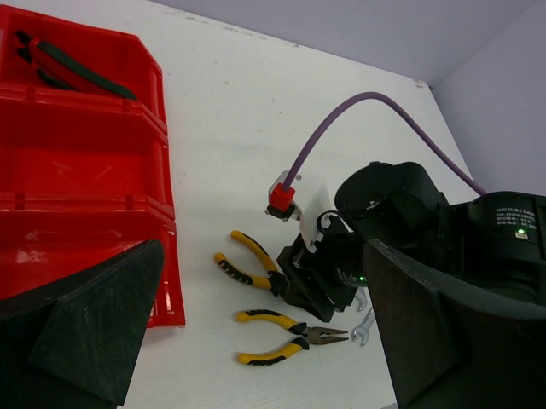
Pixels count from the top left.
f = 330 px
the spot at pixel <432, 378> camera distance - 8.5 cm.
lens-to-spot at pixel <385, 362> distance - 47.3 cm.
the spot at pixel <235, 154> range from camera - 51.1 cm.
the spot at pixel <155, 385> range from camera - 33.9 cm.
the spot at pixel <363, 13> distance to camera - 68.6 cm.
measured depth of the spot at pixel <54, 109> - 33.6 cm.
